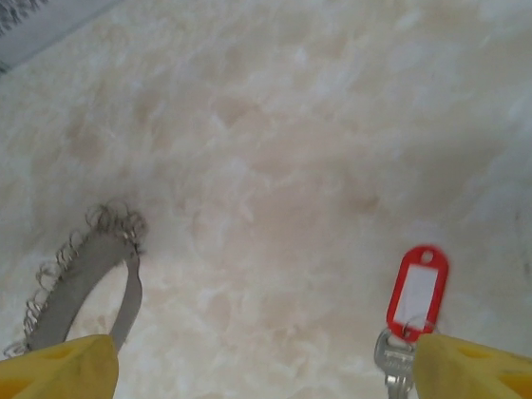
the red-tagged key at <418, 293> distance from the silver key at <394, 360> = 3 cm
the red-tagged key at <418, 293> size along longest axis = 5 cm
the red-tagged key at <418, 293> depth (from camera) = 18 cm
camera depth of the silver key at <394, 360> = 18 cm
